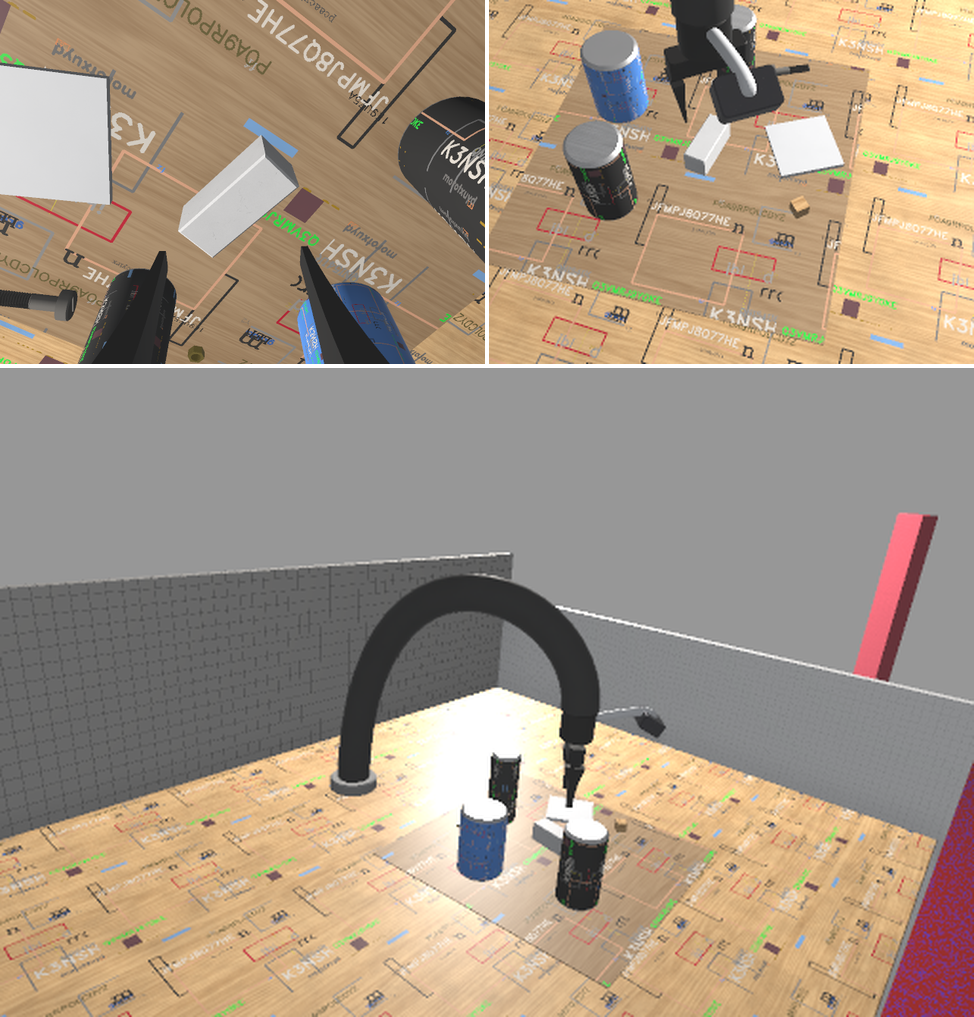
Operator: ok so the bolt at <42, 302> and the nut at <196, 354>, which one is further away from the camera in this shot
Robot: The nut.
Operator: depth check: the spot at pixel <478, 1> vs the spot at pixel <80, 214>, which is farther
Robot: The spot at pixel <80, 214>.
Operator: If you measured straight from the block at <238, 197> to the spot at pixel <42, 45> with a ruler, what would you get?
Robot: 5.6 inches.
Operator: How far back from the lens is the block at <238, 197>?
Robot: 8.9 inches.
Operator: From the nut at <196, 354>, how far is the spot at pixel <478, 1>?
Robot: 13.1 inches.
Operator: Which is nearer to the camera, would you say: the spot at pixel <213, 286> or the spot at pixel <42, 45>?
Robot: The spot at pixel <42, 45>.
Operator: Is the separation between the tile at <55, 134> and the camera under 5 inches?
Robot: No.
